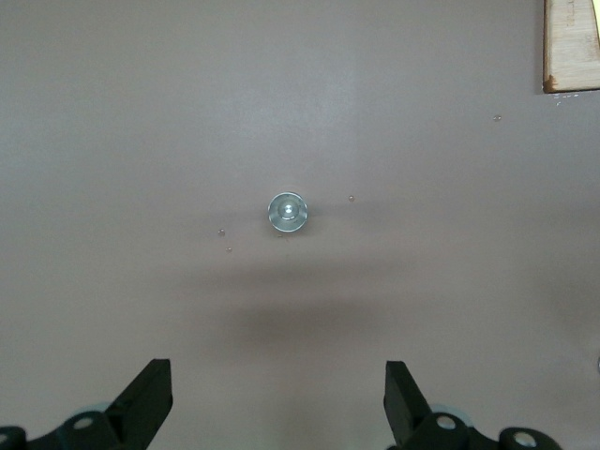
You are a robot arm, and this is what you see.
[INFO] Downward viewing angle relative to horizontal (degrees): 82
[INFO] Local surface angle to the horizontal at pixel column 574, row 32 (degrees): 1
